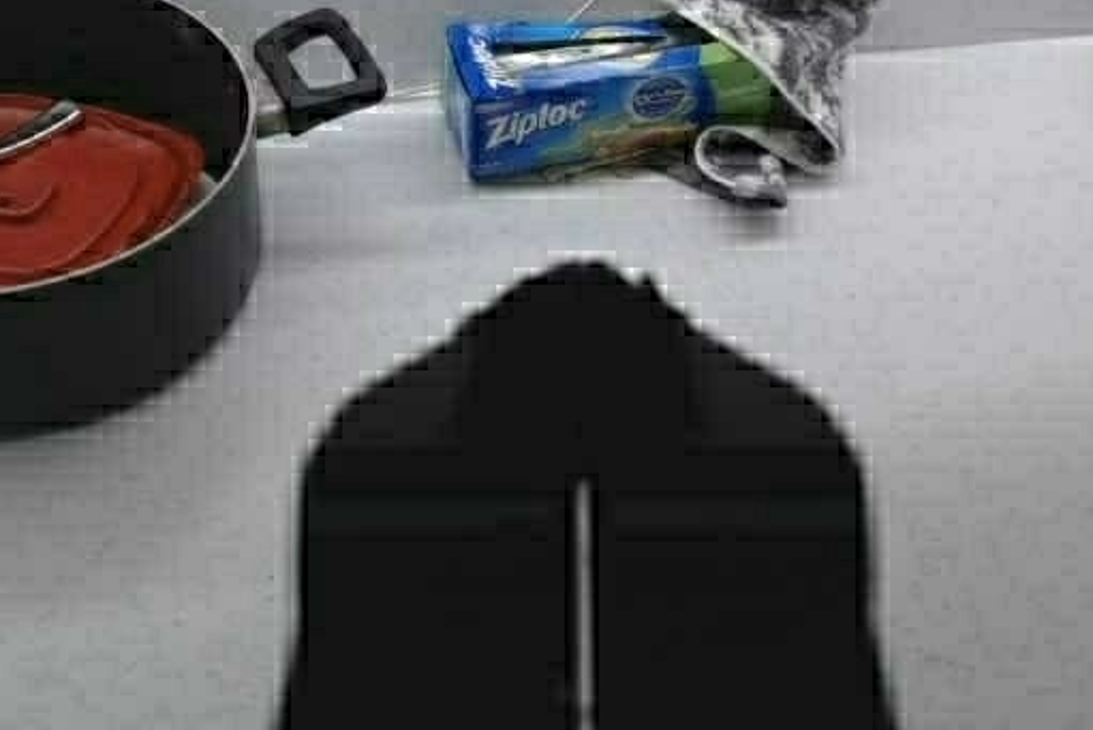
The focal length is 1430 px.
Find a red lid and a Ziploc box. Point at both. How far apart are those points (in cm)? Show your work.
Red lid: pixel (54, 210), depth: about 70.5 cm
Ziploc box: pixel (540, 97), depth: about 76.0 cm
Gap across the image: about 24.6 cm
Depth gap = 76.0 - 70.5 = 5.5 cm
Distance = sqrt(gap across the image^2 + depth gap^2) = sqrt(24.6^2 + 5.5^2) = 25.2 cm
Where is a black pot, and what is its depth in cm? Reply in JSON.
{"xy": [50, 354], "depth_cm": 60.3}
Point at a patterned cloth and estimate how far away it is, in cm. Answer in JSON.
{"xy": [792, 3], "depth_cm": 81.2}
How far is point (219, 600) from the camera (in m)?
0.591
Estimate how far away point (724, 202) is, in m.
0.806
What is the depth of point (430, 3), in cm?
79.9
